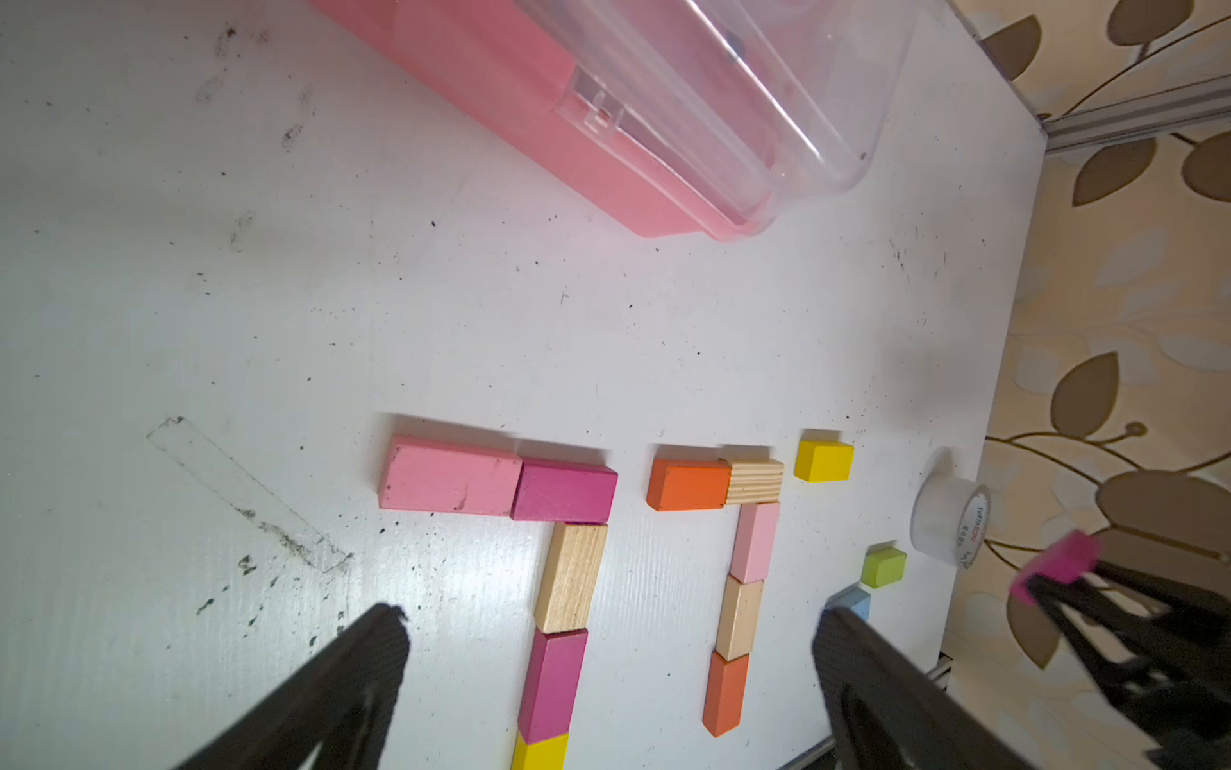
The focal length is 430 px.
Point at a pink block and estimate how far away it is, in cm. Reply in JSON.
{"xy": [442, 477], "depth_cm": 19.9}
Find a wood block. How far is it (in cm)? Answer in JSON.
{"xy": [574, 554], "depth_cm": 24.5}
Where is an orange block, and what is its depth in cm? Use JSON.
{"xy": [690, 485], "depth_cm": 28.5}
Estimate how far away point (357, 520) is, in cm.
19.6
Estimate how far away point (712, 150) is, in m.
0.158
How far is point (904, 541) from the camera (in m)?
0.506
